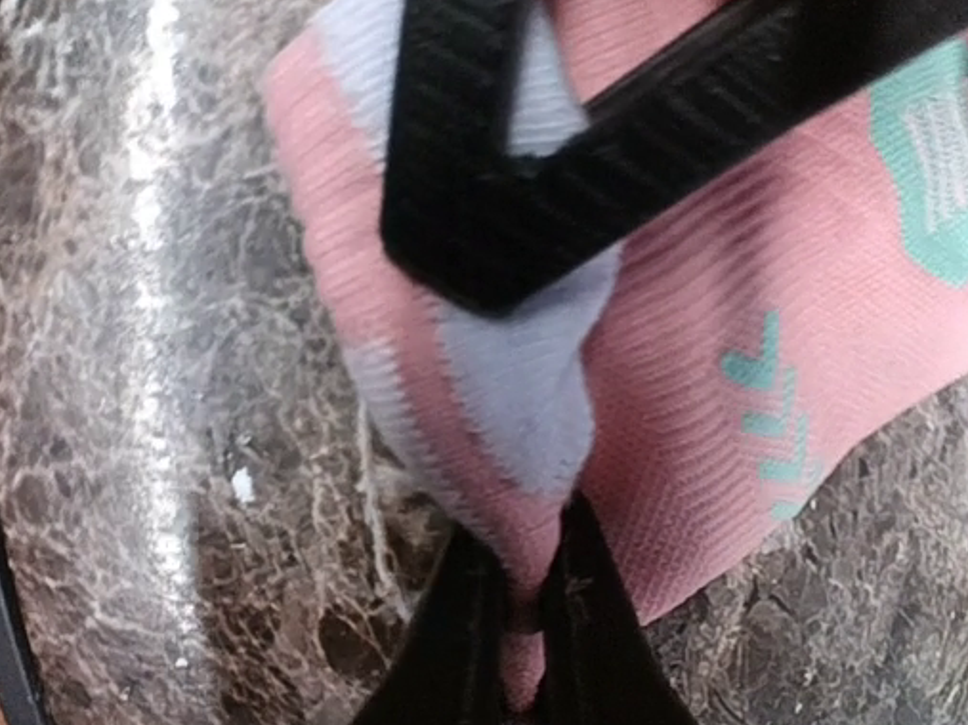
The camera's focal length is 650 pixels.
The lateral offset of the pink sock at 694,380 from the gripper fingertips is 2.2 cm to the right.
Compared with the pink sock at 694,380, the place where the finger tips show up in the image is lower.
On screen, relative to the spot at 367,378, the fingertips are lower.
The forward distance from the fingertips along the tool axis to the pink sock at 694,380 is 1.3 cm.
